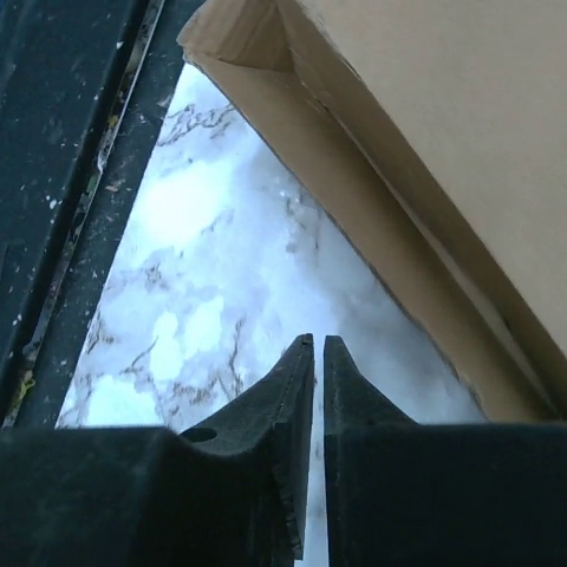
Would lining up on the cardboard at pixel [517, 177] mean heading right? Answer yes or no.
Yes

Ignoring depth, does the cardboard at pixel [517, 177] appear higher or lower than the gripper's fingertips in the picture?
Higher

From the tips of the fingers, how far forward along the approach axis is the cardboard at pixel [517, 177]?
10 mm

